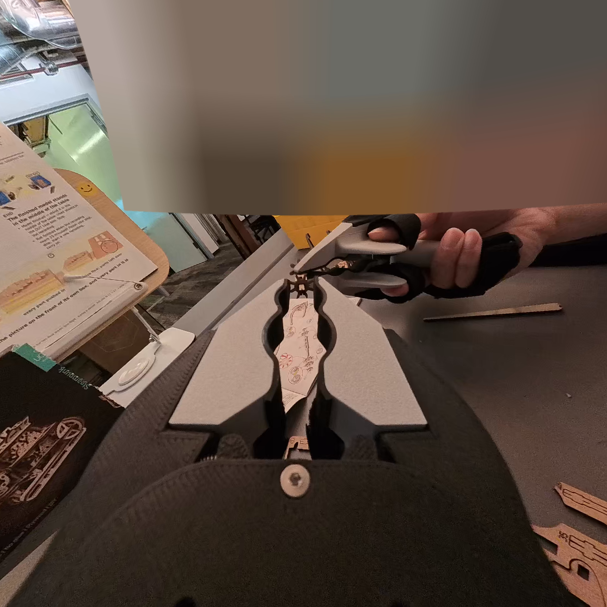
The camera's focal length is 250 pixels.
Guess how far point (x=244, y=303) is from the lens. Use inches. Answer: 20 in
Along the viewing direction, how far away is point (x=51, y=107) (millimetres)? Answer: 2855 mm
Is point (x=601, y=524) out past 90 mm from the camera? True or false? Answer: true
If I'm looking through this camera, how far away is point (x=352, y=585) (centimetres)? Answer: 4 cm
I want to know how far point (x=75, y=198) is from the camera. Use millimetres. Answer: 398 mm
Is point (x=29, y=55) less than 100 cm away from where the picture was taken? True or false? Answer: false
